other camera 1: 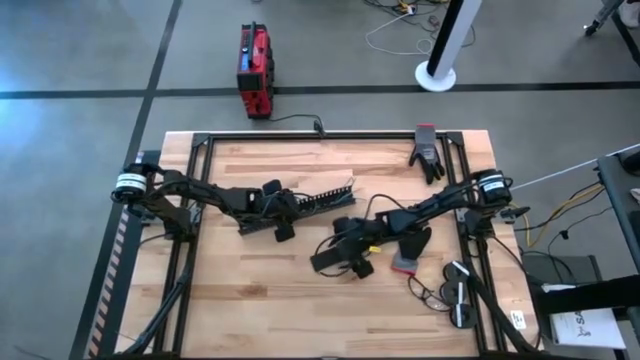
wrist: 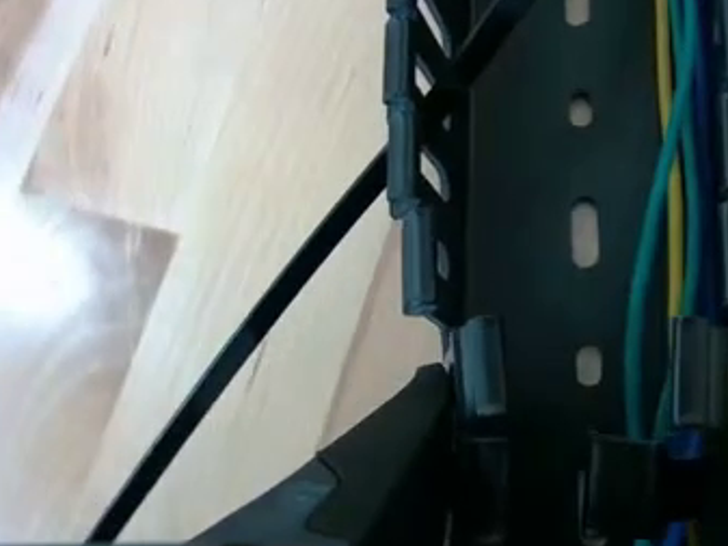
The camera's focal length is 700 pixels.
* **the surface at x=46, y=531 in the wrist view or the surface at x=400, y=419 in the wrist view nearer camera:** The surface at x=400, y=419 in the wrist view
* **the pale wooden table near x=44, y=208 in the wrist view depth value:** 18.3cm
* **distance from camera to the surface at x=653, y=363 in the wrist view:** 9.4cm
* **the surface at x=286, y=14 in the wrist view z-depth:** 17.1cm
